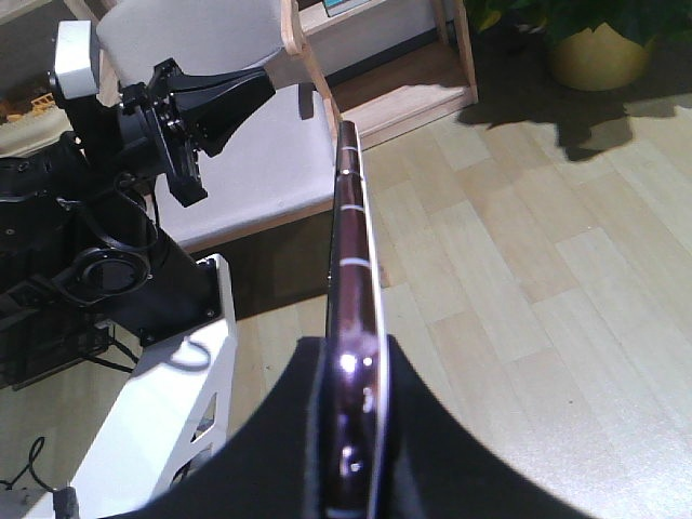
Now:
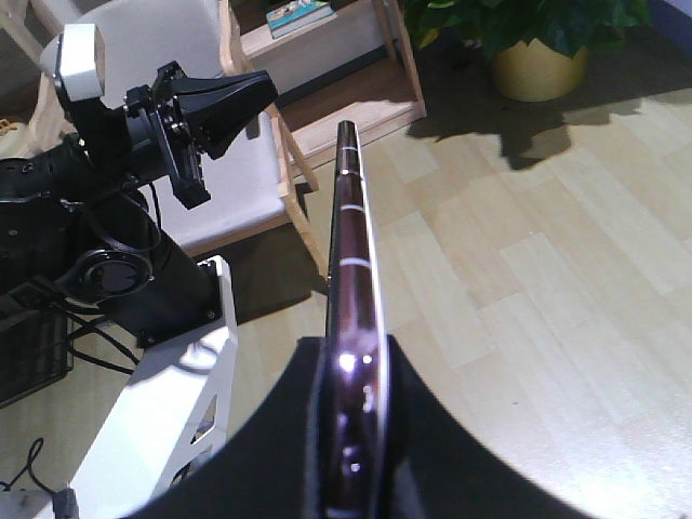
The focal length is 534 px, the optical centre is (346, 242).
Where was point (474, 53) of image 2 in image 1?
[531, 38]
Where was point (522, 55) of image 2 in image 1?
[586, 42]
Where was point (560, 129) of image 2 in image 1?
[621, 120]
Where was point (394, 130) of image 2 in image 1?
[443, 115]
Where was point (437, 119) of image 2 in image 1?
[489, 106]
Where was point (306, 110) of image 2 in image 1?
[353, 93]
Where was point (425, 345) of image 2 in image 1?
[474, 338]
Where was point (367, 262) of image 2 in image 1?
moved
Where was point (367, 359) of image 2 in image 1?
moved
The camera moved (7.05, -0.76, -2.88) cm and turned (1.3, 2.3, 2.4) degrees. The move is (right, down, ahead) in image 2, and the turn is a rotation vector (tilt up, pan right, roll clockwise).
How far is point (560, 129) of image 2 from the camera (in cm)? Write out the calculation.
Same point in image 1: (621, 120)
Lens distortion: small
With the camera's turn undone = (621, 120) rotated by (-1.3, -2.3, -2.4) degrees = (588, 124)
Shift in x = 588 - 560 = 28 px
Pixels from centre = 588 - 346 = 242 px
Depth = (focal length · move right - pixels from centre · move ahead) / shift = (534 · 7.05 - 242 · (-2.88)) / 28 = (3764.7 - (-696.96)) / 28 = 4461.66 / 28 = 159.3 cm
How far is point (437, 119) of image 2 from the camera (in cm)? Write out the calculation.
Same point in image 1: (489, 106)
Lens distortion: small
With the camera's turn undone = (489, 106) rotated by (-1.3, -2.3, -2.4) degrees = (460, 115)
Shift in x = 460 - 437 = 23 px
Pixels from centre = 460 - 346 = 114 px
Depth = (focal length · move right - pixels from centre · move ahead) / shift = (534 · 7.05 - 114 · (-2.88)) / 23 = (3764.7 - (-328.32)) / 23 = 4093.02 / 23 = 178.0 cm
